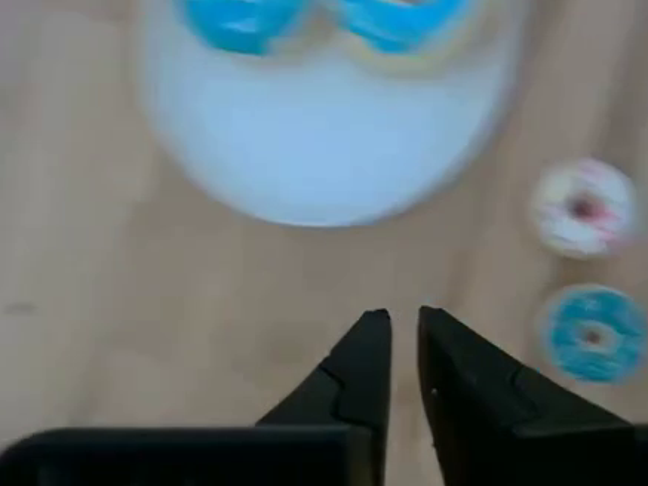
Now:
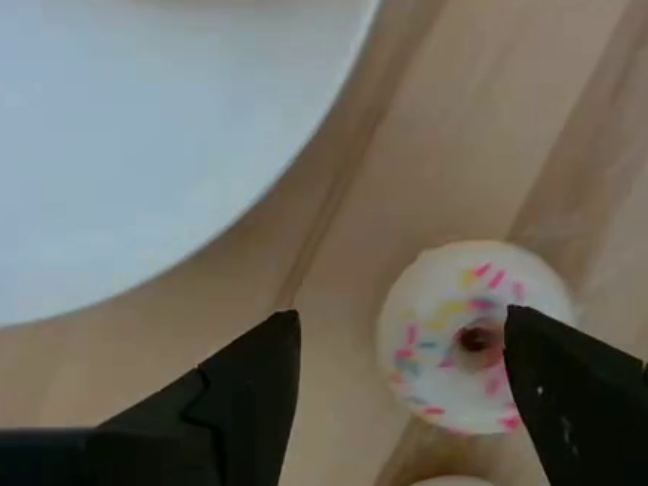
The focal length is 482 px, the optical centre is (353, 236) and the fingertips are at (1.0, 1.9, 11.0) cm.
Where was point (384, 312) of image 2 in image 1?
[531, 200]
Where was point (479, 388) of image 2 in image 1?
[588, 225]
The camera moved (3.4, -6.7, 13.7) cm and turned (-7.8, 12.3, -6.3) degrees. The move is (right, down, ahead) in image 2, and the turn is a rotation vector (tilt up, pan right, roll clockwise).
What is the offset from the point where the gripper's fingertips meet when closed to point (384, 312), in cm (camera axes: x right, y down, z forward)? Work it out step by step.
Same point in image 1: (531, 200)
Lens distortion: small
Corrected for the turn = (531, 200) rotated by (7.8, -12.3, 6.3) degrees = (429, 150)
Parallax in y = 150 − 312 = -162 px
Pixels from centre = 150 − 236 = -86 px
Depth = (focal length × move down − pixels from centre × move ahead) / parallax = (482 × (-6.7) − (-86) × 13.7) / (-162) = (-3229.4 − (-1178.2)) / (-162) = -2051.2 / (-162) = 12.7 cm
Right of the camera = (x − centre x) × depth / focal length = (384 − 353) × 12.7 / 482 = 0.8 cm
Down from the camera = (y − centre y) × depth / focal length = (312 − 236) × 12.7 / 482 = 2.0 cm
From the fingertips = (right, down, depth) − fingertips = (0.8, 2.0, 12.7) − (1.0, 1.9, 11.0) = (-0.2, 0.1, 1.7) cm
Would closing now pinch that exact spot? no
